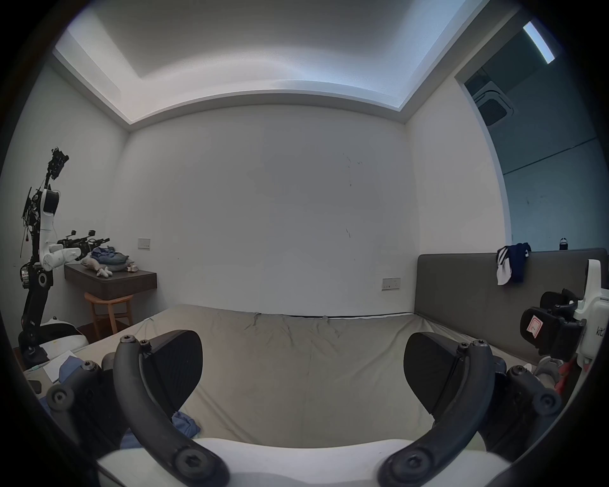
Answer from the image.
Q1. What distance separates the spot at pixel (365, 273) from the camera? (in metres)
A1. 1.35m

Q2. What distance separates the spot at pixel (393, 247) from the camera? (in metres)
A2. 1.37m

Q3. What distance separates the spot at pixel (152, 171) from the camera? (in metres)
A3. 1.25m

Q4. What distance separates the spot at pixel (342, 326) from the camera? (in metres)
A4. 1.11m

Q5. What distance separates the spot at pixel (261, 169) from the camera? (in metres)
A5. 1.33m

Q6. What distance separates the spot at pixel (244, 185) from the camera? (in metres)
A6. 1.31m

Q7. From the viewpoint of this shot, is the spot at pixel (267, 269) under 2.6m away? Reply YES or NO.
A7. YES

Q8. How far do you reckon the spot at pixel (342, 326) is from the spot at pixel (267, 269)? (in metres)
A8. 0.66m

